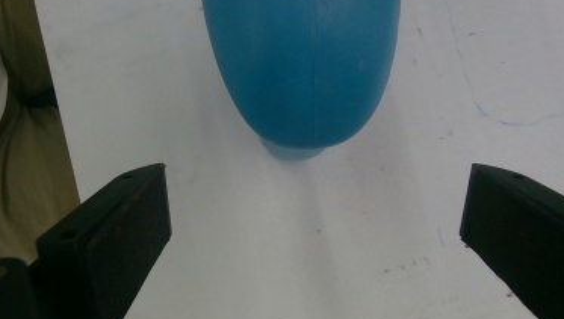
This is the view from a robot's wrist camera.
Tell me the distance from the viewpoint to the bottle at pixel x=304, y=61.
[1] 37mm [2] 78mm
2
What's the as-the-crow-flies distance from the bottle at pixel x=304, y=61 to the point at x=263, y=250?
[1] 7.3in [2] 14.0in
1
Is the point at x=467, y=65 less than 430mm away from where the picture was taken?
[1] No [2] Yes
2
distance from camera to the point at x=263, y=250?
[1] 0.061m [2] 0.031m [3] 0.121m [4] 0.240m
4
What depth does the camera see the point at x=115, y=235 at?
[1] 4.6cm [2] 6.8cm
2
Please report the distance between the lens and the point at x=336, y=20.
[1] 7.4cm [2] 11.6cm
1
